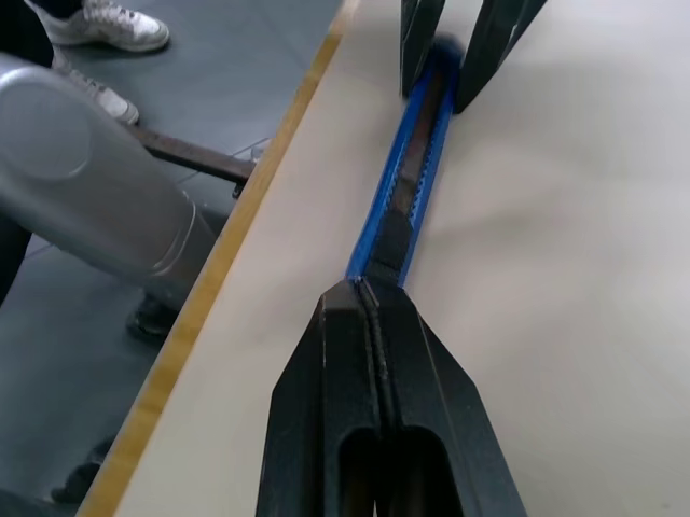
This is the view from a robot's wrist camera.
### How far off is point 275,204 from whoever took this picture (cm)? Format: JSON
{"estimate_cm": 13.7}

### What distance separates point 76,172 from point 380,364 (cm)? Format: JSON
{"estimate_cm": 30.3}

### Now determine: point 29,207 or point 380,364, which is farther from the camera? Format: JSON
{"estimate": "point 29,207"}

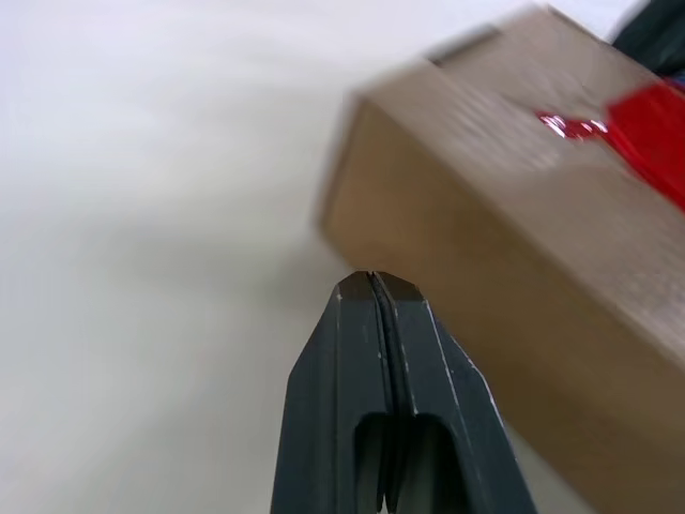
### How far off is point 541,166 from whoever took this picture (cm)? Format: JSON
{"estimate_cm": 10.1}

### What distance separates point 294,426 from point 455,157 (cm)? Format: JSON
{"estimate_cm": 6.7}

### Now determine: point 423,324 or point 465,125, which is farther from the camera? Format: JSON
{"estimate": "point 465,125"}

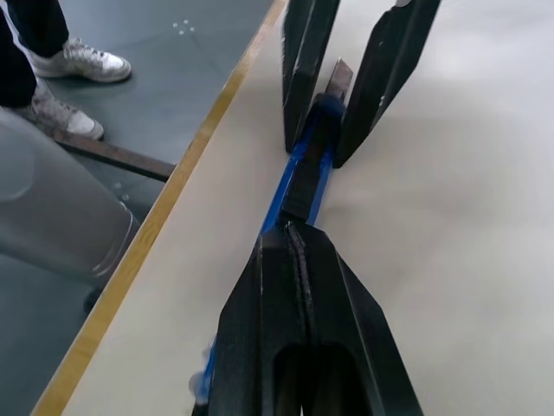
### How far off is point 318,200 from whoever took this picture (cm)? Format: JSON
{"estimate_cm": 11.4}

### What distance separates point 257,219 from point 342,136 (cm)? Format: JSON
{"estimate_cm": 4.3}

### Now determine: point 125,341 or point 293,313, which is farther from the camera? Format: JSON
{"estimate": "point 125,341"}

